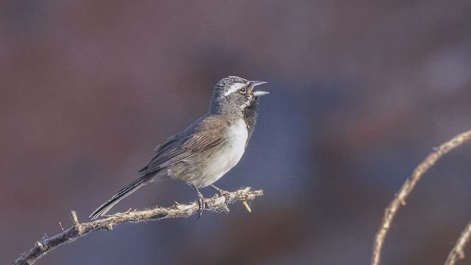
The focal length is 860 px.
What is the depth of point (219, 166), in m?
0.463
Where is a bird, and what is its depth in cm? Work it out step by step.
Pixel: (203, 143)
Edges: (92, 219), (265, 83)
Size in pixels = √((265 - 92)² + (219 - 83)²) = 220 px
Actual size ≈ 12.0 cm
Depth = focal length · actual size / size in pixels = 860 · 12.0 / 220 = 46.9 cm
